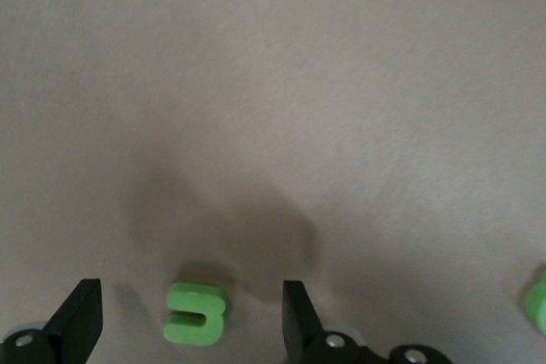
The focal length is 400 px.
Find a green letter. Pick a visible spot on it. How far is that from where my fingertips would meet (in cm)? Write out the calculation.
Where the fingertips would meet: pixel (191, 310), depth ≈ 16.4 cm
Green letter: pixel (196, 312), depth ≈ 15.9 cm
Ahead = object depth - fingertip depth = 15.9 - 16.4 = -0.5 cm
Right of the fingertips ≈ 0.2 cm
Down from the fingertips ≈ -0.1 cm
Distance = √(ahead² + right² + down²) = √((-0.5)² + 0.2² + (-0.1)²) = 0.5 cm
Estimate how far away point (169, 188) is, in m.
0.16
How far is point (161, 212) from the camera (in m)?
0.16
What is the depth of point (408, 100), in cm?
14.9
